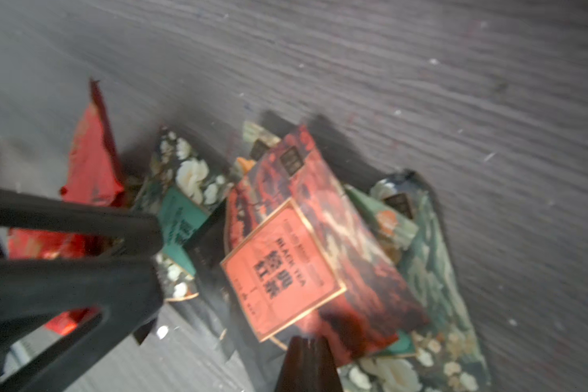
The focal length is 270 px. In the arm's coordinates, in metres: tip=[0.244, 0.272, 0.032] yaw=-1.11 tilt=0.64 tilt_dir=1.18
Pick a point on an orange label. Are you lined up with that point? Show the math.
Orange label: at (289, 269)
Where the gripper would land, going straight down: (337, 326)
Offset right in the image ≈ -0.011 m
Offset up in the image ≈ 0.025 m
Image right, in the arm's axes = (cos(yaw), sin(yaw)) = (cos(-1.11), sin(-1.11)) = (0.445, -0.896)
Image up, in the arm's axes = (-sin(yaw), cos(yaw)) = (0.896, 0.445)
Move = offset right · image right + offset up · image up = -0.011 · (0.445, -0.896) + 0.025 · (0.896, 0.445) = (0.018, 0.021) m
Target = tip + move = (0.244, 0.272) + (0.018, 0.021) = (0.262, 0.293) m
Distance to move = √(0.018² + 0.021²) = 0.028 m
Lined up (within 0.02 m)? 0.028 ≥ 0.02, so no
